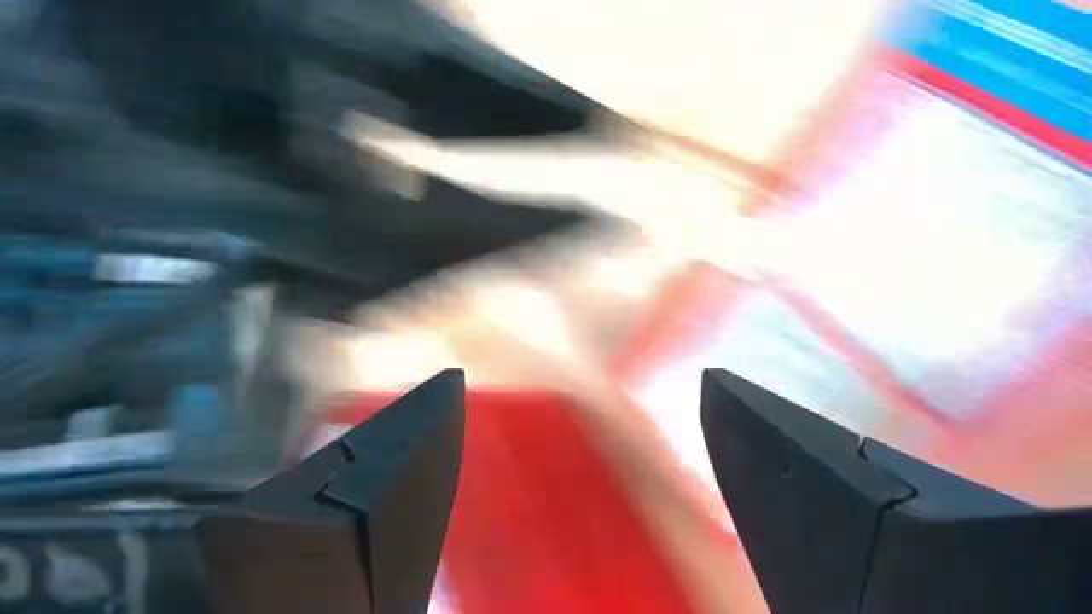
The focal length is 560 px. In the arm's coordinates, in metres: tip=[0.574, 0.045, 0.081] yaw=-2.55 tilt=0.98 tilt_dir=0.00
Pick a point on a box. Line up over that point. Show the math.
Box: pixel (956, 222)
Spot straight below the gripper: (813, 394)
Offset right in the picture: about 0.038 m
Offset up in the picture: about 0.044 m
Picture right, in the arm's axes = (cos(yaw), sin(yaw)) = (cos(-2.55), sin(-2.55)) = (-0.830, -0.558)
Picture up, in the arm's axes = (-sin(yaw), cos(yaw)) = (0.558, -0.830)
Move = offset right * picture right + offset up * picture up = 0.038 * (-0.830, -0.558) + 0.044 * (0.558, -0.830) = (-0.007, -0.058) m
New position = tip + move = (0.574, 0.045) + (-0.007, -0.058) = (0.567, -0.013) m
Distance to move = sqrt((-0.007)^2 + (-0.058)^2) = 0.058 m
Lined up before the move (within 0.02 m)? 0.058 >= 0.02, so no
